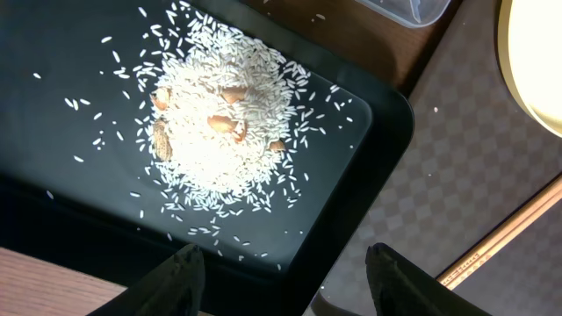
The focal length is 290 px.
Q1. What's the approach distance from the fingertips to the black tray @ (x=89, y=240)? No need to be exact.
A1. Roughly 3 inches

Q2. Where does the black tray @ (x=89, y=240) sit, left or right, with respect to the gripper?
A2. Left

